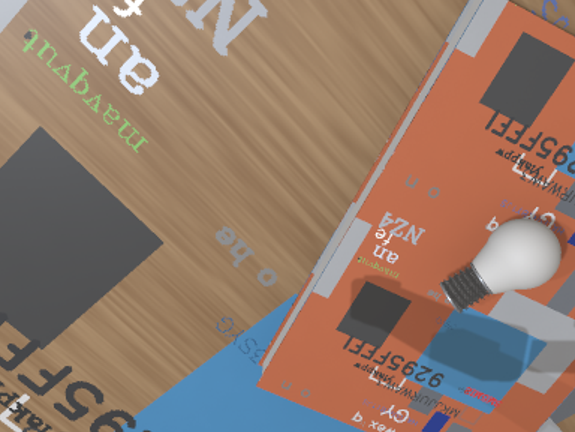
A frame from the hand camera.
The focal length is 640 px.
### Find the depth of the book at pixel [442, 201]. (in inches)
It's 9.2 inches away.

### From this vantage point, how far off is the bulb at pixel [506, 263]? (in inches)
Around 8.6 inches.

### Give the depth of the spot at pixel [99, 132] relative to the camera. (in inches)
The depth is 9.6 inches.

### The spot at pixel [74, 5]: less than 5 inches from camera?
No.

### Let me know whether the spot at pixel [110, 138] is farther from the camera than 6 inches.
Yes.

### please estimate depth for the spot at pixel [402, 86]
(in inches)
Maybe 9.3 inches.

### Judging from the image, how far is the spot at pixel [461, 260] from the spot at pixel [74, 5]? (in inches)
6.6 inches or so.

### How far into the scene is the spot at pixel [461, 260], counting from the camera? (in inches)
Its depth is about 9.6 inches.

